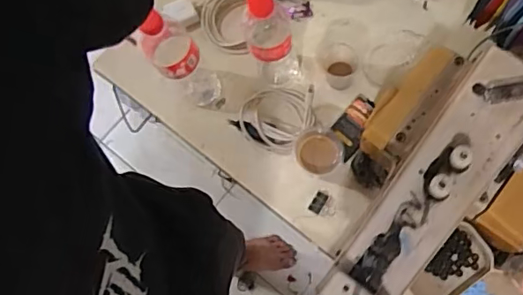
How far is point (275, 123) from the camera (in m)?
0.784
